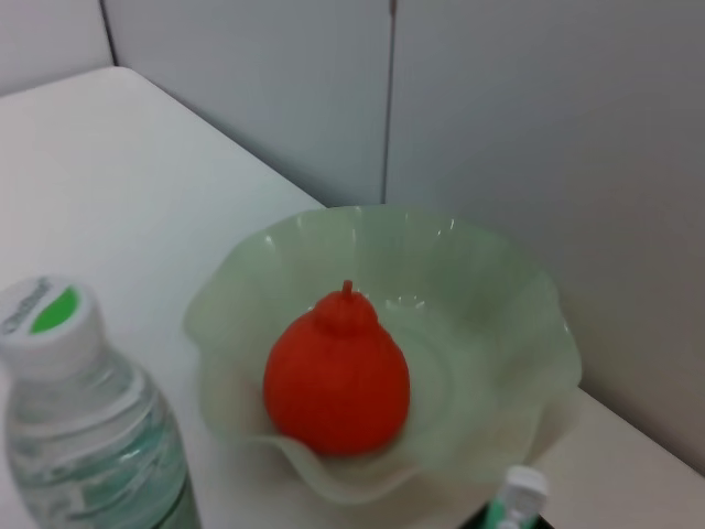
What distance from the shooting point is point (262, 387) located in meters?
0.39

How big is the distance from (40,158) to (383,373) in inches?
15.73

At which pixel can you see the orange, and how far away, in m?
[338, 373], 0.345 m

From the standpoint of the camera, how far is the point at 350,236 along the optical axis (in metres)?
0.45

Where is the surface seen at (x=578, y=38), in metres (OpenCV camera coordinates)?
(0.108, -0.112, 0.332)

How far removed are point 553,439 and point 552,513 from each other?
0.158 feet

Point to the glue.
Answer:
[517,496]

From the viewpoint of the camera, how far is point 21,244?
498mm

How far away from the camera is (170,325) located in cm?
44.1

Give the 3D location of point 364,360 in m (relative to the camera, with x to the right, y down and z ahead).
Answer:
(0.002, 0.050, 0.349)

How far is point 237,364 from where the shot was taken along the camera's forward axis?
0.40 meters

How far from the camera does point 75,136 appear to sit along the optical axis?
0.61 meters

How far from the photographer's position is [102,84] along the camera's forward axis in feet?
2.26

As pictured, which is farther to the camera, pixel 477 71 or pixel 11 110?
pixel 11 110

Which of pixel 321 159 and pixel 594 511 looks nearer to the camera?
pixel 594 511

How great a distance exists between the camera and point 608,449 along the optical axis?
0.39 m

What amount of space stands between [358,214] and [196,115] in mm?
281

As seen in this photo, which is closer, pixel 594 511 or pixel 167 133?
pixel 594 511

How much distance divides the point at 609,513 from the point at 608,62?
0.23 meters
